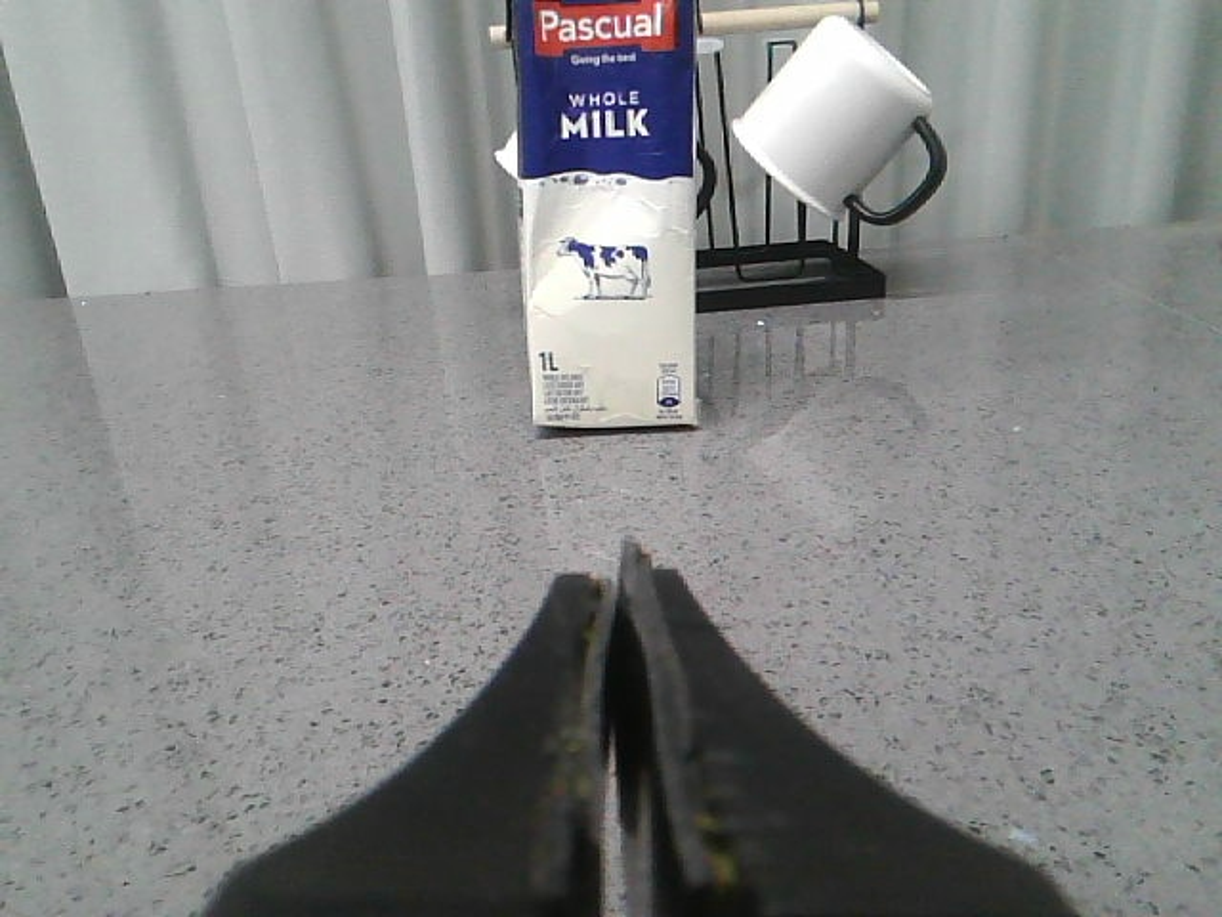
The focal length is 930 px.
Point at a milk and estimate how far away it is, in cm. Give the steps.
Pixel: (604, 67)
Edge pixels: (523, 214), (694, 213)
Span in the image = sqrt((694 - 523)**2 + (214 - 213)**2) = 171 px
Real span ~ 7.1 cm
Depth = focal length * real span / span in the image = 930 * 7.1 / 171 = 38.6 cm
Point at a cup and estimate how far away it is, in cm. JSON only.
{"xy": [842, 106], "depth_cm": 53.4}
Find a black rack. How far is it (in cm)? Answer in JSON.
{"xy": [804, 268], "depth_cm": 68.6}
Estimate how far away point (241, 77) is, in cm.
70.4
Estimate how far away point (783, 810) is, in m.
0.07
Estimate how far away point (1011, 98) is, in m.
0.75
